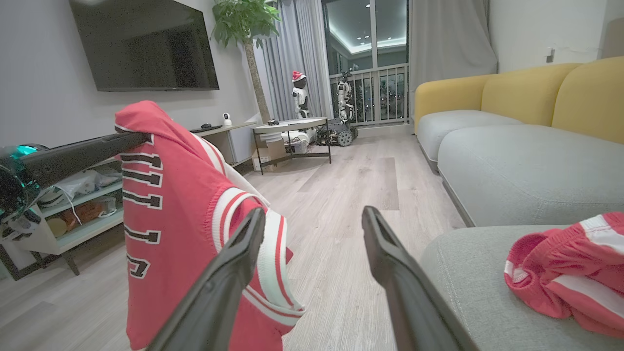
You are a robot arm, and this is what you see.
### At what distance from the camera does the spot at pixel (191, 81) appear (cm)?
226 centimetres

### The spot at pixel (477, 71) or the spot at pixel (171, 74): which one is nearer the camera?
the spot at pixel (171, 74)

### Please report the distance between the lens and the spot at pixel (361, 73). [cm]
389 centimetres

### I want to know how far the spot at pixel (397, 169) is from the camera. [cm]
209 centimetres

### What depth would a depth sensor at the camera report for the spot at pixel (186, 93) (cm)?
230 centimetres

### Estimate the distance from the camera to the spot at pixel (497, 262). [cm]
38 centimetres

